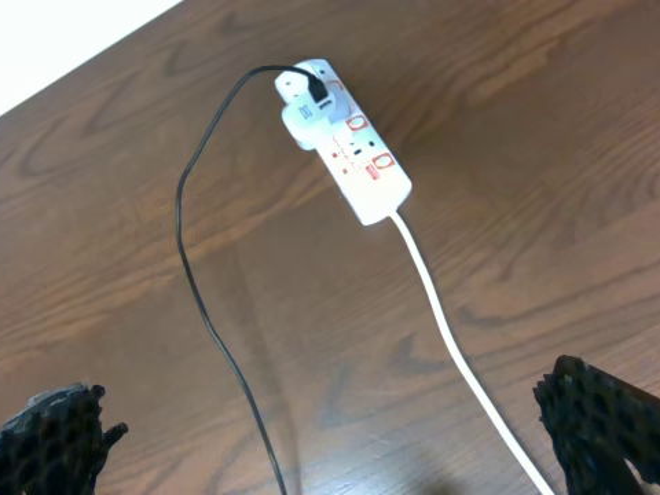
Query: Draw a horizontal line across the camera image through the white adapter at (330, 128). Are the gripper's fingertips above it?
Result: No.
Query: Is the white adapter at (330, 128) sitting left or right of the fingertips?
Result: Pretty sure it's right.
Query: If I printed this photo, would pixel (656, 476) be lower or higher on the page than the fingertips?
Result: In the photo, pixel (656, 476) appears lower than the fingertips.
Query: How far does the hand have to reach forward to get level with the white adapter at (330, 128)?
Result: About 41.2 cm.
